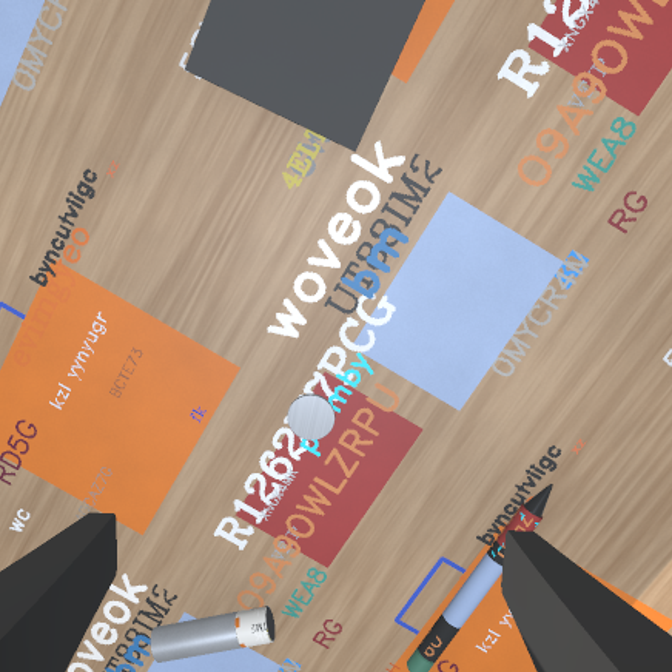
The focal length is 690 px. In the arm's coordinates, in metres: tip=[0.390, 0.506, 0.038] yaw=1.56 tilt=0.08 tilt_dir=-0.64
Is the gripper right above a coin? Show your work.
Coin: at (310, 416)
Where the gripper would land: (325, 415)
Error right in the image ≈ -0.006 m
Error up in the image ≈ -0.001 m
Image right, in the arm's axes = (cos(yaw), sin(yaw)) = (cos(1.56), sin(1.56)) = (0.011, 1.000)
Image up, in the arm's axes = (-sin(yaw), cos(yaw)) = (-1.000, 0.011)
Move = error right × image right + error up × image up = -0.006 × (0.011, 1.000) + (-0.001) × (-1.000, 0.011) = (0.001, -0.006) m
New position = tip + move = (0.390, 0.506) + (0.001, -0.006) = (0.391, 0.500) m
Length of the move = √(0.001² + (-0.006)²) = 0.006 m
Lined up (within 0.02 m)? 0.006 < 0.02, so yes
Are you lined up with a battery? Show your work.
Battery: at (213, 634)
Where the gripper would land: (325, 415)
Error right in the image ≈ -0.042 m
Error up in the image ≈ -0.091 m
Image right, in the arm's axes = (cos(yaw), sin(yaw)) = (cos(1.56), sin(1.56)) = (0.011, 1.000)
Image up, in the arm's axes = (-sin(yaw), cos(yaw)) = (-1.000, 0.011)
Move = error right × image right + error up × image up = -0.042 × (0.011, 1.000) + (-0.091) × (-1.000, 0.011) = (0.091, -0.043) m
New position = tip + move = (0.390, 0.506) + (0.091, -0.043) = (0.481, 0.463) m
Length of the move = √(0.091² + (-0.043)²) = 0.101 m
Lined up (within 0.02 m)? 0.101 ≥ 0.02, so no
